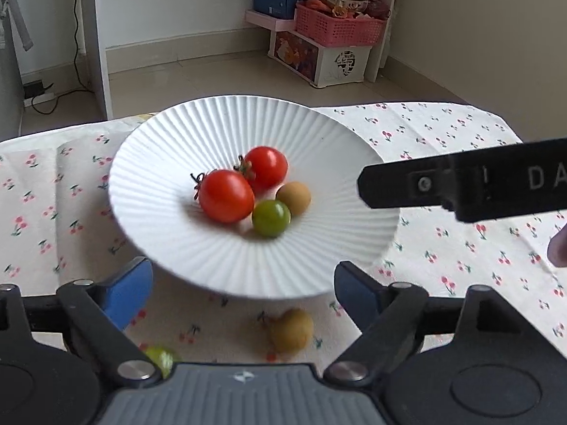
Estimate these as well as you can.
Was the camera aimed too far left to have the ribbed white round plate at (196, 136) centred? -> No
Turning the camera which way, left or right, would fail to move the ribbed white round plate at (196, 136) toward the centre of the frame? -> Right
